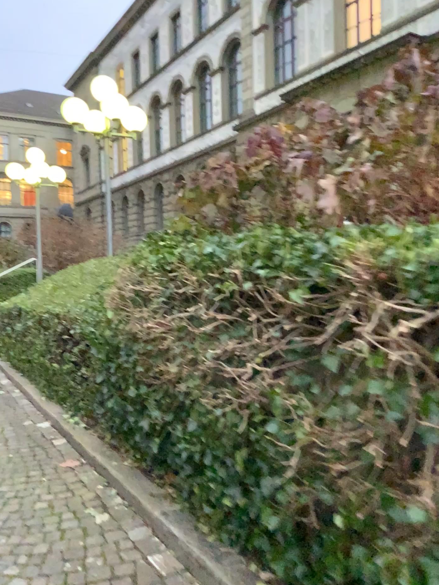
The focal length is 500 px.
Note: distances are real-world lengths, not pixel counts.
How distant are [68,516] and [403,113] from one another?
2.87 m

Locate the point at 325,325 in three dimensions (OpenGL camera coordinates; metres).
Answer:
(0.40, -0.13, -1.90)

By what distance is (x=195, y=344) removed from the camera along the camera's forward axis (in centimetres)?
273

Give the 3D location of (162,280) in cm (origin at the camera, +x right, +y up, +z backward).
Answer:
(-36, 7, -314)

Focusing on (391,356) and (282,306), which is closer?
(391,356)

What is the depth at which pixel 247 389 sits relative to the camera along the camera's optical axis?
6.77 feet

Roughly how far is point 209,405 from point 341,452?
2.83 ft

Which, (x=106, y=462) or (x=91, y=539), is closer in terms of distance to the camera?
(x=91, y=539)

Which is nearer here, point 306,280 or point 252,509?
point 306,280

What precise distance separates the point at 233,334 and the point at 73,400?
2562mm

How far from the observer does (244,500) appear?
2.26 m

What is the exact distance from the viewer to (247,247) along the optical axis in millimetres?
2507

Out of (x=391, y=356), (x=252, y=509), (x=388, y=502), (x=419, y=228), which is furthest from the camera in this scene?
(x=252, y=509)

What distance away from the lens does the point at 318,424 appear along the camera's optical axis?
6.79 ft

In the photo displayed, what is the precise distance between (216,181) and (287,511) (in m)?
1.99

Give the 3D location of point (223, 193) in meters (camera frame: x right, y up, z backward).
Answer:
(0.03, 0.68, -3.43)

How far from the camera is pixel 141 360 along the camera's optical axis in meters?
3.15

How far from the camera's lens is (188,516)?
2617 millimetres

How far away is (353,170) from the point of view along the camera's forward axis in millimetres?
2779

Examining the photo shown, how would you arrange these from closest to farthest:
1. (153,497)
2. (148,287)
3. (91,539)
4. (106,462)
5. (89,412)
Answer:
1. (91,539)
2. (153,497)
3. (148,287)
4. (106,462)
5. (89,412)

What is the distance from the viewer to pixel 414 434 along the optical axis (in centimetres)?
191

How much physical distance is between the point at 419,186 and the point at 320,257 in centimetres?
91

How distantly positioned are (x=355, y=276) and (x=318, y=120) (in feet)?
6.39
